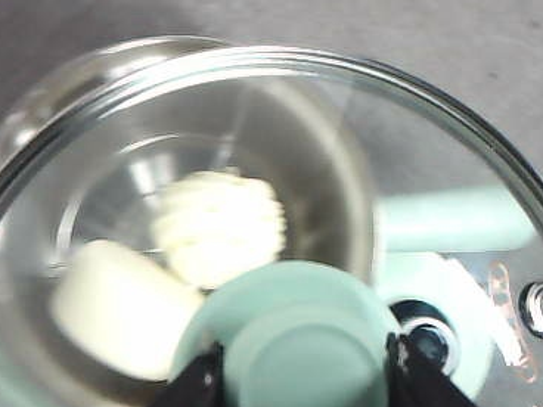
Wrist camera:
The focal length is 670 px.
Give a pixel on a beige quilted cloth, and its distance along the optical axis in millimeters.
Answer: Not in frame
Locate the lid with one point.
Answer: x=267, y=289
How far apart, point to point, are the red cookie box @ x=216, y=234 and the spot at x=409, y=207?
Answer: No red cookie box in view
